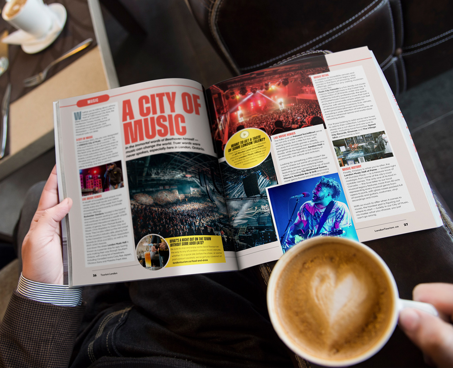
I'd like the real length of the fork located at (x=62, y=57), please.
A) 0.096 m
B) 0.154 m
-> B
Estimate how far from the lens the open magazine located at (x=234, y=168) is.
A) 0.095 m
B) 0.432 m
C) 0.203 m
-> B
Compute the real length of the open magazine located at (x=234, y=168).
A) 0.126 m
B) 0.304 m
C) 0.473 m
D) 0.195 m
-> C
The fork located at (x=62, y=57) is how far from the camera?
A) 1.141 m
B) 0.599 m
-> B
